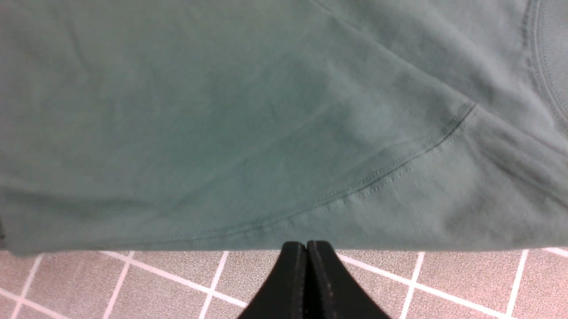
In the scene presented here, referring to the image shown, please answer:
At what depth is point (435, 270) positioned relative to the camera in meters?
0.217

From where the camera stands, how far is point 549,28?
0.223m

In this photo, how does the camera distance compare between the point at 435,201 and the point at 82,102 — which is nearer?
the point at 435,201

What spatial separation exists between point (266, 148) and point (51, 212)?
0.125m

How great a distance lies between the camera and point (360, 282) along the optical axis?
215 millimetres

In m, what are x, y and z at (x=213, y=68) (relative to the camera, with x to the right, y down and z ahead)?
(-0.045, -0.057, 0.230)

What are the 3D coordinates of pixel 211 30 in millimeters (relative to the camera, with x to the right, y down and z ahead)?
(-47, -79, 234)

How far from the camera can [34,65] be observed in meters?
0.247

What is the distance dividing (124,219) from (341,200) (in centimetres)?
11.9

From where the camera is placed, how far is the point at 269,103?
0.225 m

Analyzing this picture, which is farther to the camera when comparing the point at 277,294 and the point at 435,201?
the point at 435,201

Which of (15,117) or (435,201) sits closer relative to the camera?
(435,201)

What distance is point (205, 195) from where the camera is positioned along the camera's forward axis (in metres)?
0.221

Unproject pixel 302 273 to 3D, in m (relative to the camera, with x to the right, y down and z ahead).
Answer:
(0.002, 0.025, 0.094)

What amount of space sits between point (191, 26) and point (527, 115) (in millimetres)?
194

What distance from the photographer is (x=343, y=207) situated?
213 mm

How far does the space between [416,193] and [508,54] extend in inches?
3.68

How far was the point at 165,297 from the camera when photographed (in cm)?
22.0

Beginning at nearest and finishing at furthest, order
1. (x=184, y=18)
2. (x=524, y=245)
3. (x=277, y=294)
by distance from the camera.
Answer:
(x=277, y=294)
(x=524, y=245)
(x=184, y=18)

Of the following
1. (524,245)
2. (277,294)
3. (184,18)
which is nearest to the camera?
(277,294)

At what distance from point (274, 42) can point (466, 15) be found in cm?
10.9

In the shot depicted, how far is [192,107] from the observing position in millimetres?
228

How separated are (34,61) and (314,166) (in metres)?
0.184
